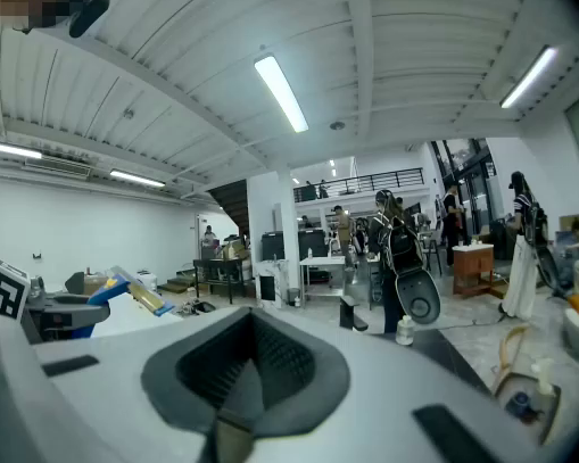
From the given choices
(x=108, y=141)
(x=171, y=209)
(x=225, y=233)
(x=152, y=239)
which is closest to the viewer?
(x=108, y=141)

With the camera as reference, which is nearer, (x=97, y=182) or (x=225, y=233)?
(x=97, y=182)

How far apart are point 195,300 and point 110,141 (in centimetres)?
303.7

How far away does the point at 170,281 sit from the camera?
12.780 feet

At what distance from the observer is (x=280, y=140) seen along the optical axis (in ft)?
9.02

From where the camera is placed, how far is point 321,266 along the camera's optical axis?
9.142 ft

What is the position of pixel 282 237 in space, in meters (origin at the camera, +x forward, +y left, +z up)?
(3.449, 0.135, -0.115)

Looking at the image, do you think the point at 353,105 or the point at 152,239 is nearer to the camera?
the point at 353,105

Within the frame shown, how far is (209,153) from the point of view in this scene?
2712 mm

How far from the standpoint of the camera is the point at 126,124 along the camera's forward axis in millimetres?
1414

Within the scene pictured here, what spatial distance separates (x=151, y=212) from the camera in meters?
3.65

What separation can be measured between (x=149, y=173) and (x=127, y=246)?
1.89 metres

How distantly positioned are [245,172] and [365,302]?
3.36 meters

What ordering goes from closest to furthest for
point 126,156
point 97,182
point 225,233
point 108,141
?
1. point 108,141
2. point 126,156
3. point 97,182
4. point 225,233

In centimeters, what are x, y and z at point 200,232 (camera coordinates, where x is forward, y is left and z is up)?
(470.8, 265.8, -4.7)

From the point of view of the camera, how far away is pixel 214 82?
1338 millimetres

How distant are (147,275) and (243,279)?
7.551 ft

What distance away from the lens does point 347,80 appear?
62.10 inches

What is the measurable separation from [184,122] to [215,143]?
0.71 m

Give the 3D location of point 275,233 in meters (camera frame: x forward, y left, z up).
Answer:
(3.489, 0.276, -0.048)

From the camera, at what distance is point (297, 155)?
10.273 feet

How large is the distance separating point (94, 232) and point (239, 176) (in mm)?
3552

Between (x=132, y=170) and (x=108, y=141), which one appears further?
(x=132, y=170)
